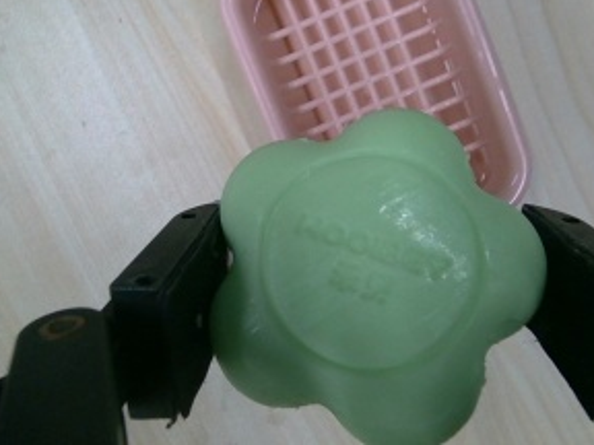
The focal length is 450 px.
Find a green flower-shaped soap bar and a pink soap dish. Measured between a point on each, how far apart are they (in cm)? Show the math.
Green flower-shaped soap bar: pixel (376, 272), depth ≈ 6.4 cm
Pink soap dish: pixel (376, 64), depth ≈ 17.5 cm
Gap in the image plane ≈ 6.4 cm
Depth gap = 17.5 - 6.4 = 11.1 cm
Distance = sqrt(gap in the image plane^2 + depth gap^2) = sqrt(6.4^2 + 11.1^2) = 12.8 cm
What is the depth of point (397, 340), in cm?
6.3
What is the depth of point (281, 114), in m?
0.163
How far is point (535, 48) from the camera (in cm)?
19.0
